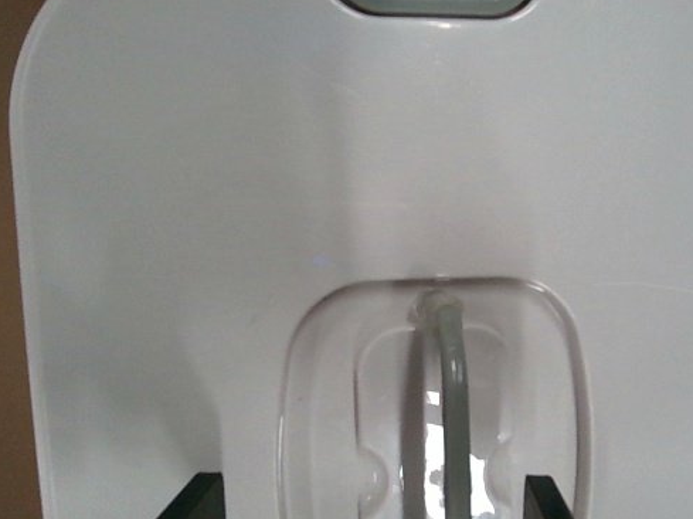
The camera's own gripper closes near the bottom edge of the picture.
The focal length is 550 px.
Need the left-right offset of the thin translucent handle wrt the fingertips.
The sideways correction needed to align the end effector with the thin translucent handle is 1.9 cm to the right.
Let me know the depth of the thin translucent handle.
In camera coordinates, the thin translucent handle has a depth of 16.1 cm.
